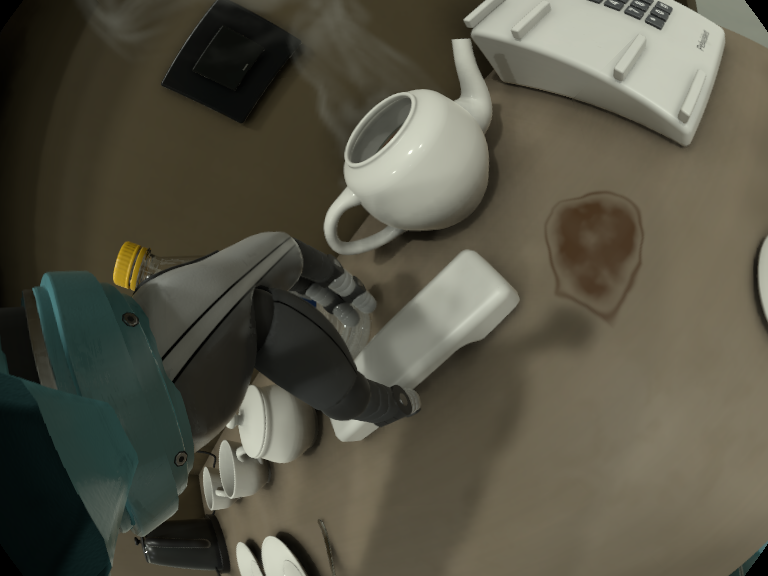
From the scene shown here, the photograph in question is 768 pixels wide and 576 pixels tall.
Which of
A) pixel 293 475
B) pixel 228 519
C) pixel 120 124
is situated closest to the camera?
pixel 120 124

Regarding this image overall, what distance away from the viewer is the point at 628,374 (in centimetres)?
10.2

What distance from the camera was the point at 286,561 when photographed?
0.23 m

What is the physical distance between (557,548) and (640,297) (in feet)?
0.50

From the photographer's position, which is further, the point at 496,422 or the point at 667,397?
the point at 496,422

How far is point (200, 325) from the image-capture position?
55 mm

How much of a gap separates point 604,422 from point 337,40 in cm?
33.8

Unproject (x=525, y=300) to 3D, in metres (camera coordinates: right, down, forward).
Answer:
(0.090, 0.008, 0.161)

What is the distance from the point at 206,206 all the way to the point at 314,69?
0.539 ft

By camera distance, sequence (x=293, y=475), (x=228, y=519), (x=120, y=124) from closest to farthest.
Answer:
(x=120, y=124) < (x=293, y=475) < (x=228, y=519)

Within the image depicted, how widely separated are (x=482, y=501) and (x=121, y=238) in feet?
1.29

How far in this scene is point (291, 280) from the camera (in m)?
0.11

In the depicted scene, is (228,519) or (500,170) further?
(228,519)

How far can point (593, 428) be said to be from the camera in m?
0.11

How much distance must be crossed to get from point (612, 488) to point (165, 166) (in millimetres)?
402

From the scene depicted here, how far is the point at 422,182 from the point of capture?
0.518ft

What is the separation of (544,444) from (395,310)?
0.16 metres

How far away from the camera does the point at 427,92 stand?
155 millimetres

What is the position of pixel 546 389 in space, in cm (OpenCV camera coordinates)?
(9.4, 5.9, 13.5)

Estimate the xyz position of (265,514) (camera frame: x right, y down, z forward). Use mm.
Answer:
(-181, 346, 298)

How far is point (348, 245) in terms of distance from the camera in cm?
22.7

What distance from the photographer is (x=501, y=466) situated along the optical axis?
0.445ft

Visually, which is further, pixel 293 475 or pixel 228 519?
pixel 228 519
